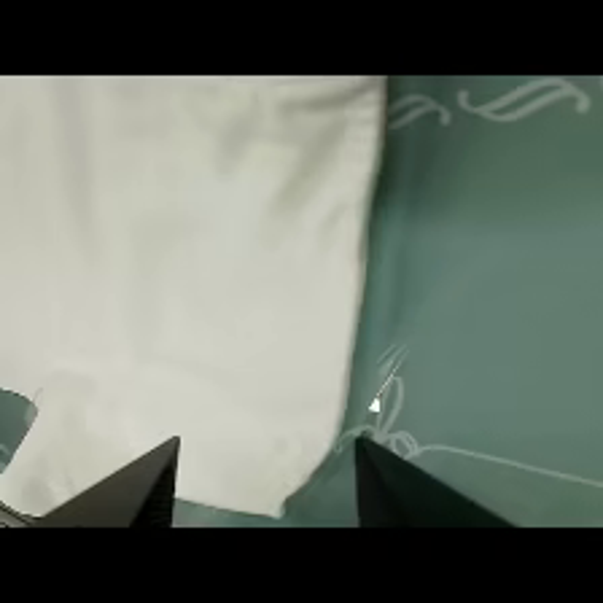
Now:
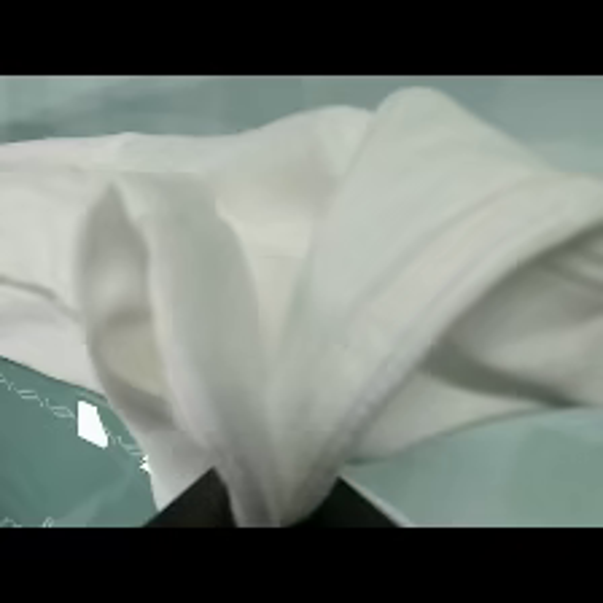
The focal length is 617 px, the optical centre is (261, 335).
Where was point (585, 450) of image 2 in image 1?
out of view
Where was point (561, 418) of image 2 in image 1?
out of view
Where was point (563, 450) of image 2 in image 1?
out of view
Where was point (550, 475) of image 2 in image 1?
out of view
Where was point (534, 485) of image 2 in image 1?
out of view
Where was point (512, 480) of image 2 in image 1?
out of view
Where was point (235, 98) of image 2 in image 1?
out of view
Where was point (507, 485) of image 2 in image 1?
out of view
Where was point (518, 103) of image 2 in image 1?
out of view
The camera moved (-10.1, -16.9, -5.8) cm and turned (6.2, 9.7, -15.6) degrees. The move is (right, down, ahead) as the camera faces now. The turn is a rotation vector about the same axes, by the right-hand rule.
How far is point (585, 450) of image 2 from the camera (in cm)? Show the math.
Same point in image 1: out of view, so can't triangulate
Depth ~ 22.7 cm
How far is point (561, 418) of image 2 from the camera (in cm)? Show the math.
Same point in image 1: out of view, so can't triangulate
Depth ~ 23.0 cm
